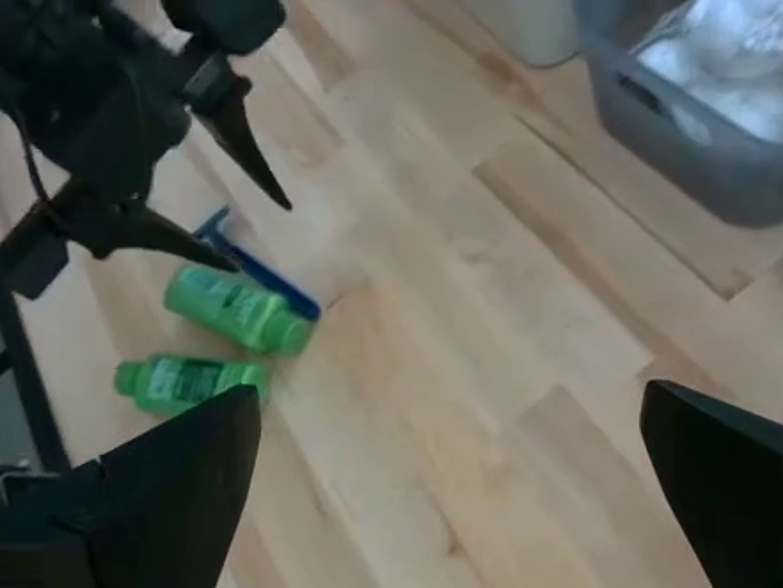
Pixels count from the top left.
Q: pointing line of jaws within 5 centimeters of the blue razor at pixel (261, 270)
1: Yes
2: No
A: 2
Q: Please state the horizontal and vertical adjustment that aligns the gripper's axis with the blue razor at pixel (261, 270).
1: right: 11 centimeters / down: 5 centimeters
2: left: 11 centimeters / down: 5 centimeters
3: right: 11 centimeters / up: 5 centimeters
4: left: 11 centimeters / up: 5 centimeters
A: 2
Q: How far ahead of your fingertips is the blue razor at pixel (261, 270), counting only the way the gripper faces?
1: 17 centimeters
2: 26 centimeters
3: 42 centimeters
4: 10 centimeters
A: 2
